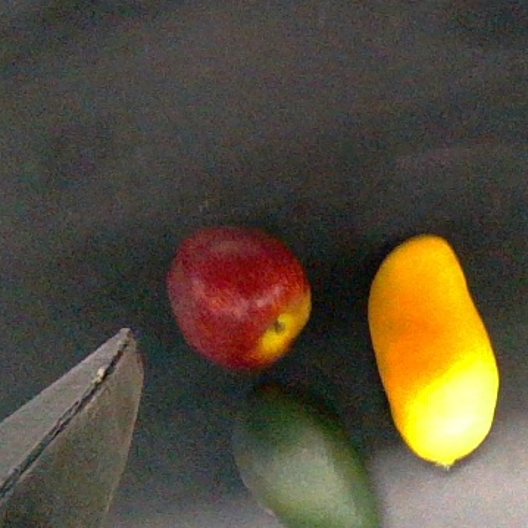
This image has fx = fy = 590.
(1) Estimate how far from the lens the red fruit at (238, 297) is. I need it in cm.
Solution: 27.7 centimetres
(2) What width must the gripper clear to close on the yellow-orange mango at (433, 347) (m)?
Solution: 0.054 metres
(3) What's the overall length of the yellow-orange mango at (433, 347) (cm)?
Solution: 10.4 centimetres
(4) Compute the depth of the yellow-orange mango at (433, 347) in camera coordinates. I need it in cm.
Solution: 26.3 centimetres
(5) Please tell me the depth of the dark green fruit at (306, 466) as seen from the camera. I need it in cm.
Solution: 25.7 centimetres
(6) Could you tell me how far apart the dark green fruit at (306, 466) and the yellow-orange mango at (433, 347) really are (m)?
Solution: 0.077 metres
